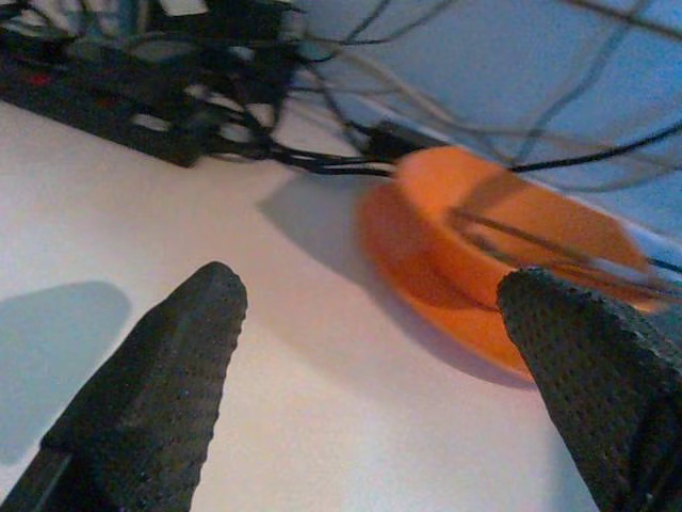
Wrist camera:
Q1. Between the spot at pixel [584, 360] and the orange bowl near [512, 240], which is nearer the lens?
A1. spot at pixel [584, 360]

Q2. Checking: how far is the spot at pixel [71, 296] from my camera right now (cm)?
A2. 21.4

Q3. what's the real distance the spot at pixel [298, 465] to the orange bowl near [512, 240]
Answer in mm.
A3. 243

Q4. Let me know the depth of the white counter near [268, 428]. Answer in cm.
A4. 18.5

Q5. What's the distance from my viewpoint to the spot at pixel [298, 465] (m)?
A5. 0.176

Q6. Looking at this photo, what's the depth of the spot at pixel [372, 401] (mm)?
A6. 213

